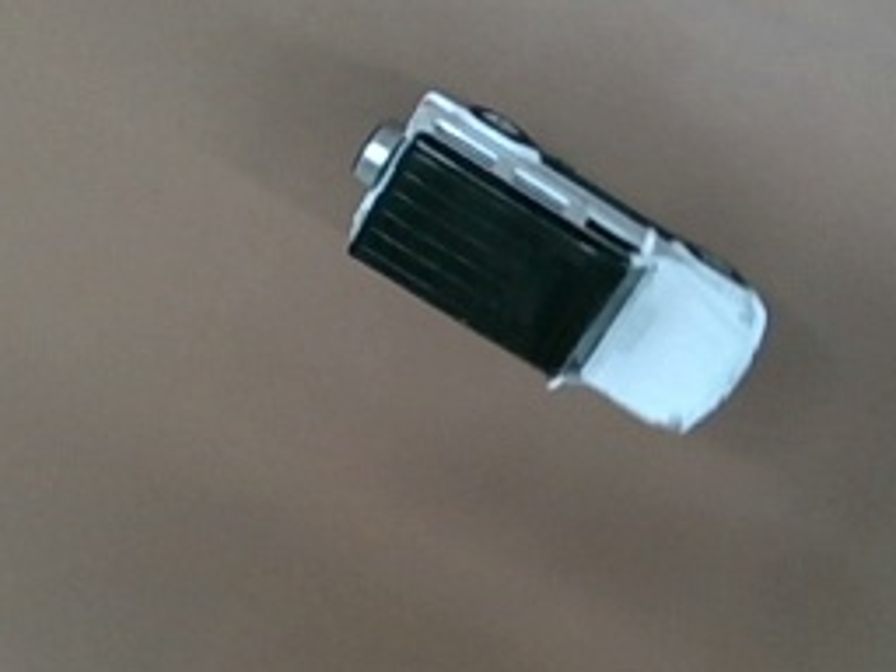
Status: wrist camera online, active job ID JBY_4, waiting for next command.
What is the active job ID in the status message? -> The active job ID is JBY_4.
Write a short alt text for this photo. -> A white toy off-road vehicle with a dark roof sits on a plain brown surface, seen from above.
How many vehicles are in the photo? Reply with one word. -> One
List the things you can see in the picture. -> The picture shows a toy vehicle and the brown surface under it.
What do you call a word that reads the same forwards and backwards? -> A word that reads the same in both directions is called a palindrome.
The jeep at (551, 264): how long? Measure in millimetres. Just the number. -> 127
Any idea how wide the jeep at (551, 264) is? Measure in millimetres. Just the number. -> 53
